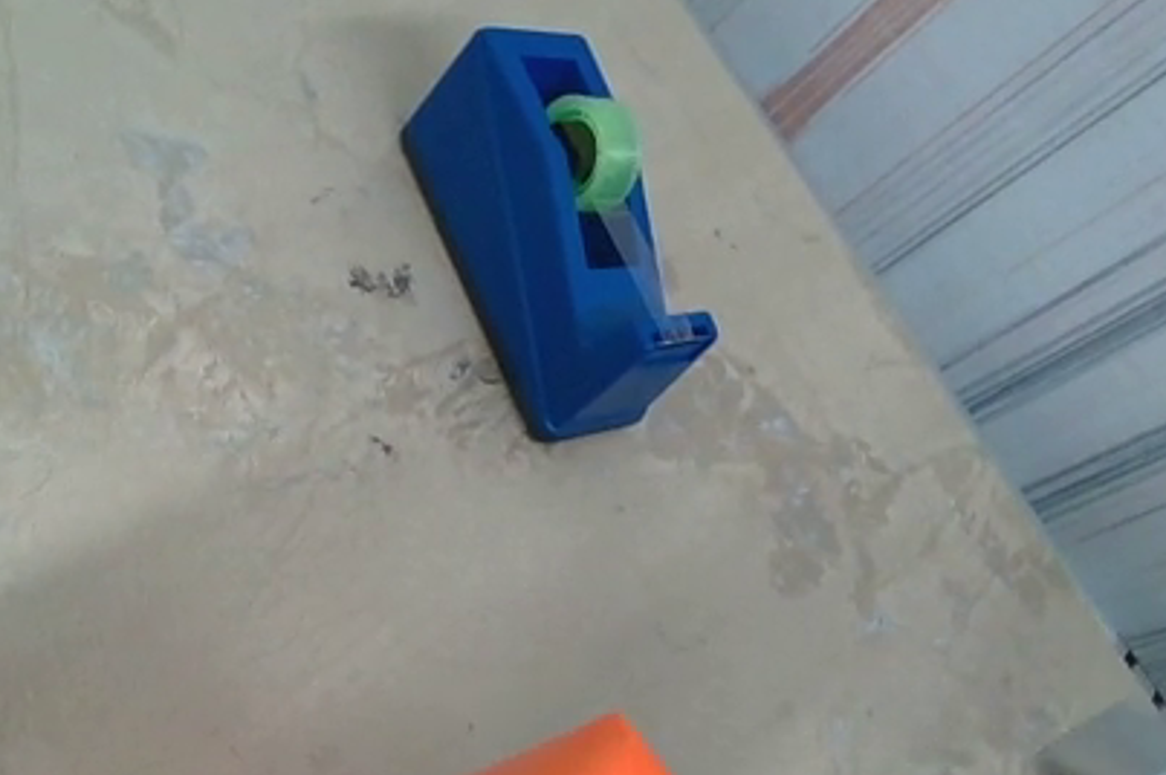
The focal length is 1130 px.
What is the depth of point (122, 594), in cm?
34.2
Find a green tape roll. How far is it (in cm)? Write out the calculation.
Position in the image: (591, 146)
Opposite edges: (584, 96), (619, 206)
Apparent size = √((619 - 584)² + (206 - 96)²) = 115 px
Real size ≈ 4.3 cm
Depth = focal length · real size / apparent size = 1130 · 4.3 / 115 = 42.3 cm
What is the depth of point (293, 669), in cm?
36.2
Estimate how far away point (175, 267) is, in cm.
39.7
